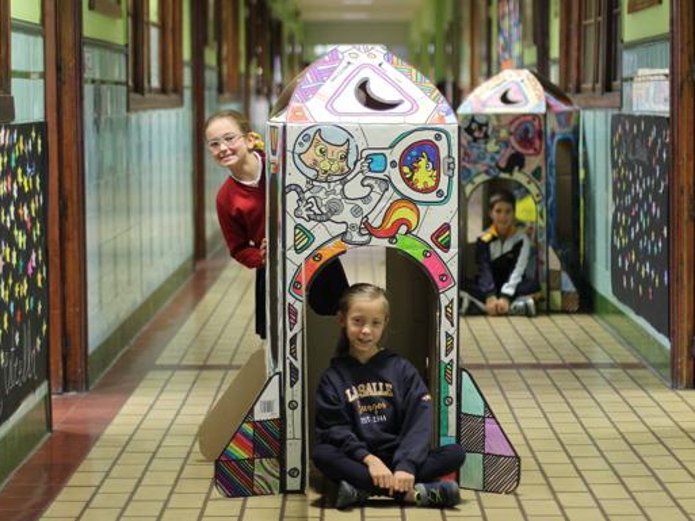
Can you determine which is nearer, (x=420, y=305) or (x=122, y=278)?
(x=420, y=305)

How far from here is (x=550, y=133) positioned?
34.1ft

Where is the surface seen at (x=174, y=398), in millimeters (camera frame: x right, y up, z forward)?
(-792, -631, 7194)

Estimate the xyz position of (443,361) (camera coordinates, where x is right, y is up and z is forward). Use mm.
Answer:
(324, -342, 5298)

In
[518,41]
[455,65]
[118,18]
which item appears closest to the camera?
[118,18]

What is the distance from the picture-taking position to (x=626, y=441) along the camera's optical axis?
20.4 feet

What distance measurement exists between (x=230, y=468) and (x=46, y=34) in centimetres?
252

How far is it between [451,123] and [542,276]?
519 cm

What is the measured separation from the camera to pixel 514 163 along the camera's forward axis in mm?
10453

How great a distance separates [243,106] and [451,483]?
13.5m

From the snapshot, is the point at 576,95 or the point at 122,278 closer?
the point at 122,278

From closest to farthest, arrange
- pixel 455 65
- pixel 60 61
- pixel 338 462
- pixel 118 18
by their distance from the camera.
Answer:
1. pixel 338 462
2. pixel 60 61
3. pixel 118 18
4. pixel 455 65

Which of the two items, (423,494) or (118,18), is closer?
(423,494)

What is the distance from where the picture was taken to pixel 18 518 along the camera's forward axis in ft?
16.6

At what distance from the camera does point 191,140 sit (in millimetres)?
13159

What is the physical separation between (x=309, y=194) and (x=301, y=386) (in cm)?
66

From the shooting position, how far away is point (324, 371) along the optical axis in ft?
18.2

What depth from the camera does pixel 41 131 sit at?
6295 millimetres

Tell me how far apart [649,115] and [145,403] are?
10.3ft

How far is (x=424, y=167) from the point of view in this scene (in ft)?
16.9

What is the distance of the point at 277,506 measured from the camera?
522cm

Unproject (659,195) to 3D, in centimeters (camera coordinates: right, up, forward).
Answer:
(160, 33, 808)

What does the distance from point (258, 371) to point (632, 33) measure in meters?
4.01
